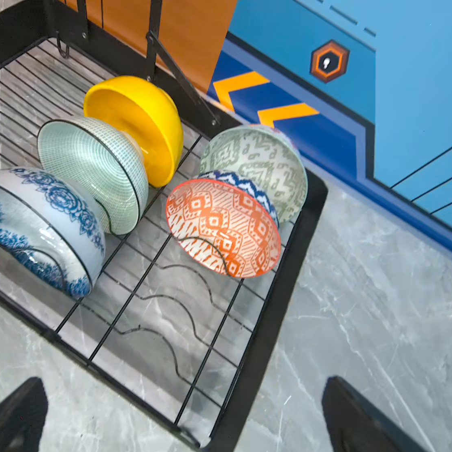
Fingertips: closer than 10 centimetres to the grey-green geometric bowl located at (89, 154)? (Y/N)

N

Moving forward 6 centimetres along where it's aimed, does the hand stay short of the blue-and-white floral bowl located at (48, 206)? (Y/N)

Y

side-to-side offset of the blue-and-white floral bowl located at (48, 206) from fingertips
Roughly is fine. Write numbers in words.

left nine centimetres

